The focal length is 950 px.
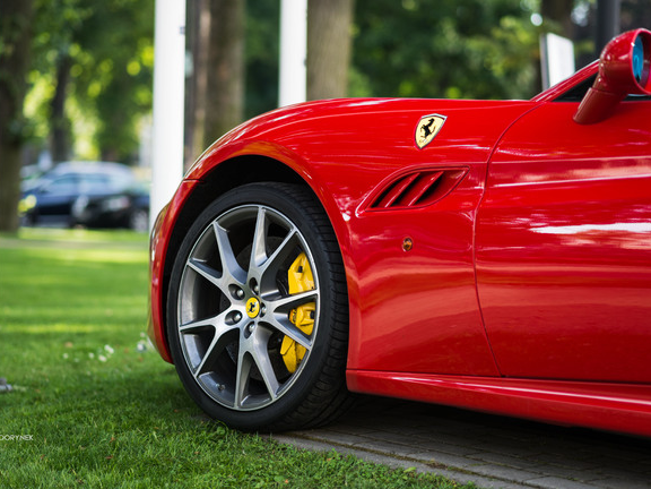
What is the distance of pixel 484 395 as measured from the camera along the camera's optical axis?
276cm

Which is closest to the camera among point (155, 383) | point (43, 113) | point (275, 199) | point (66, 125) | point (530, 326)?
point (530, 326)

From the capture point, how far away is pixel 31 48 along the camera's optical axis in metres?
16.9

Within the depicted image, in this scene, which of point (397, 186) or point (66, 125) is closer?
point (397, 186)

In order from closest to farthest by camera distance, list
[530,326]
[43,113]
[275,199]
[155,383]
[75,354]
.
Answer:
[530,326]
[275,199]
[155,383]
[75,354]
[43,113]

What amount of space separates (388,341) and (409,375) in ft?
0.40

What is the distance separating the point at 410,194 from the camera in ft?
9.66

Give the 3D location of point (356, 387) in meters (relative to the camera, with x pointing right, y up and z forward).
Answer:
(0.10, -0.46, 3.04)

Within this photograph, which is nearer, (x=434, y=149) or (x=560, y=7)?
(x=434, y=149)

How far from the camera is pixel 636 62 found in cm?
245

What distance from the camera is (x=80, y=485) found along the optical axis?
8.98 feet

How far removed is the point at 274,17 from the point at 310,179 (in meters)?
32.1

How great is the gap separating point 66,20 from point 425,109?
17.9 meters

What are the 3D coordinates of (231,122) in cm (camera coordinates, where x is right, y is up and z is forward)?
(-173, 223, 1736)

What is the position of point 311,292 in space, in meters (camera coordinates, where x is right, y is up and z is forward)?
(-0.05, -0.16, 3.14)

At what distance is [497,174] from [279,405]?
3.56 feet

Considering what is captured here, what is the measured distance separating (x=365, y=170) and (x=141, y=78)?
3305cm

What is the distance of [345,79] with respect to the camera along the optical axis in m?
12.7

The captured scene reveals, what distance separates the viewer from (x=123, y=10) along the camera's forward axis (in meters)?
30.5

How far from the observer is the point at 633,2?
300 inches

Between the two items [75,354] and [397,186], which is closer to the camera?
[397,186]

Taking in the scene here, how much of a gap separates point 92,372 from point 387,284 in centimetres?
235

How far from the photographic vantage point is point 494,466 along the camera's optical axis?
294 cm
